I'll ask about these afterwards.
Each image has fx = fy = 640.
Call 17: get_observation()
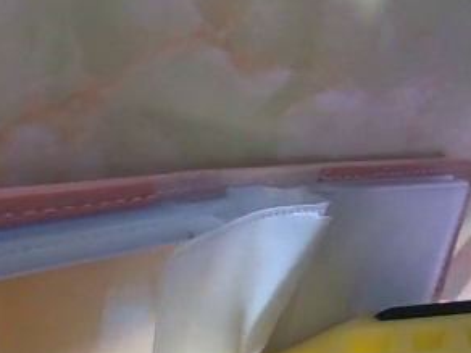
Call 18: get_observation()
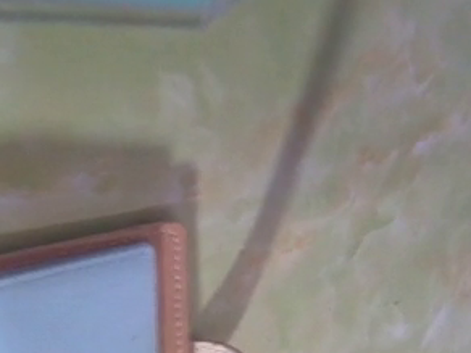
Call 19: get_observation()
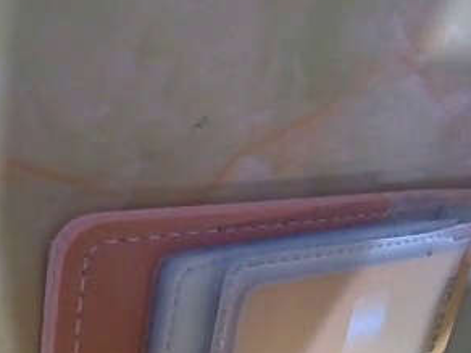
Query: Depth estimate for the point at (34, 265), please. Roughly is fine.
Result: 71 millimeters.
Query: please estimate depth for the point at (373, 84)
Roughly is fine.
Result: 101 millimeters.
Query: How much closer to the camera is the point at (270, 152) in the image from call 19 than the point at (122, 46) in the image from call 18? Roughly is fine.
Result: 75 millimeters.
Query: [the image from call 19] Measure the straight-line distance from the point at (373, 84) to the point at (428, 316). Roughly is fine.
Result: 45 millimeters.
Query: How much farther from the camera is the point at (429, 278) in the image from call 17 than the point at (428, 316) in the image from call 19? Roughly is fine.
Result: 54 millimeters.
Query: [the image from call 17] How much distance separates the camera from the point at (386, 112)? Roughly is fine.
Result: 145 millimeters.
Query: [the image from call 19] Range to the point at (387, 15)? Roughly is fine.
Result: 98 millimeters.
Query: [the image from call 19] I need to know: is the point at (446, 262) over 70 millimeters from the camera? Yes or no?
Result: Yes.
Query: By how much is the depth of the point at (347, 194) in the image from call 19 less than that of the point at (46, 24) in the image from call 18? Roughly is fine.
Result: 45 millimeters.
